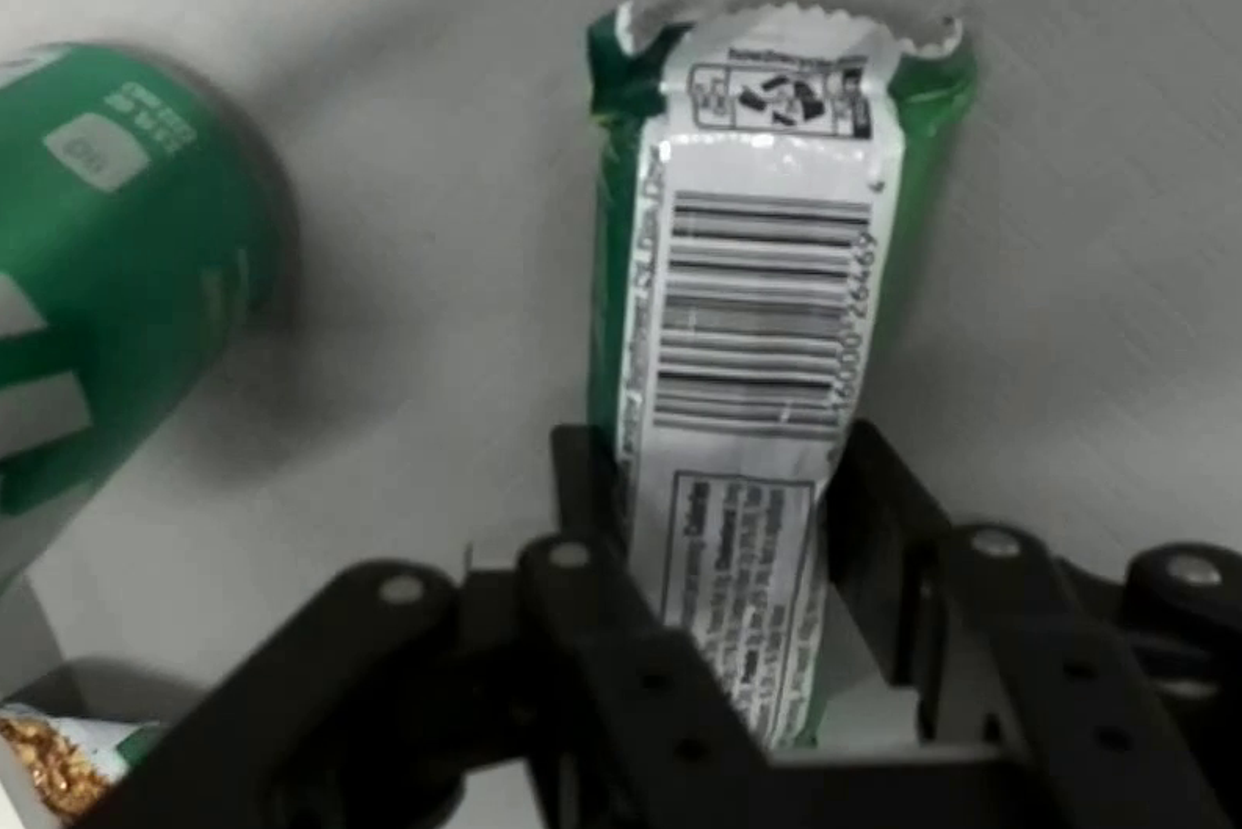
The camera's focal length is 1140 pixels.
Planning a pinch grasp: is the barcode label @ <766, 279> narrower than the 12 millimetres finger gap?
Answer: no
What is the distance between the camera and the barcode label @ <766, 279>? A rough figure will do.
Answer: Close to 142 millimetres.
